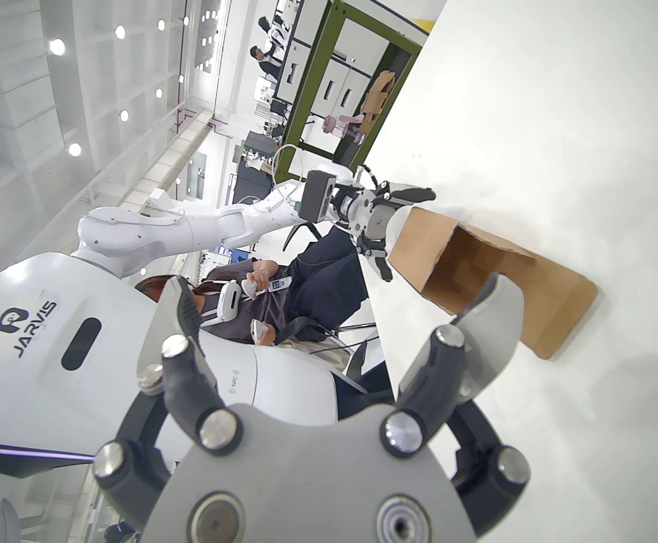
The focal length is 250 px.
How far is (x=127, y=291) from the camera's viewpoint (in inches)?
15.09

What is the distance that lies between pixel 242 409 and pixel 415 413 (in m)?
0.046

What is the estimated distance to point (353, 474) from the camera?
5.1 cm

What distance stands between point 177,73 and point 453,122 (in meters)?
7.595

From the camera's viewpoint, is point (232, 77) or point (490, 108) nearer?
point (490, 108)

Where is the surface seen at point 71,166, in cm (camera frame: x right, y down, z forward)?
(-409.3, -154.7, 378.3)

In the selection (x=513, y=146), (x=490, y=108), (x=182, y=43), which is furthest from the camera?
(x=182, y=43)

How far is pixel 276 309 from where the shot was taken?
1.033 m

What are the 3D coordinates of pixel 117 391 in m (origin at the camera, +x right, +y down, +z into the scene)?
(-0.267, 0.174, 0.308)

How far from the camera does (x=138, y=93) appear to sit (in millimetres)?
4565

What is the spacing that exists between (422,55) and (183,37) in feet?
24.034

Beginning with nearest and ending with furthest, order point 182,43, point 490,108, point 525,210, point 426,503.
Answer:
point 426,503 < point 525,210 < point 490,108 < point 182,43

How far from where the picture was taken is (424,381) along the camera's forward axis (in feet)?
0.228

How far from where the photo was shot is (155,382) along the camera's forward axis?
0.074 m

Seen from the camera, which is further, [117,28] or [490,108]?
[117,28]

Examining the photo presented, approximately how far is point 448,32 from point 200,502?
25.86 inches

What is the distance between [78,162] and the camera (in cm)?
390.5

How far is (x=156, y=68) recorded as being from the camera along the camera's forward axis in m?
4.833

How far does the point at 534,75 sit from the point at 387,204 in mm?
224

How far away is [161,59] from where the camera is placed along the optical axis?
4.821 m

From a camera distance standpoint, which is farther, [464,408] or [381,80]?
[381,80]

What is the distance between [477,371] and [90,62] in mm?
5813

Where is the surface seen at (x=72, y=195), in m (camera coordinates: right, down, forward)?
(-4.216, -1.099, 3.944)
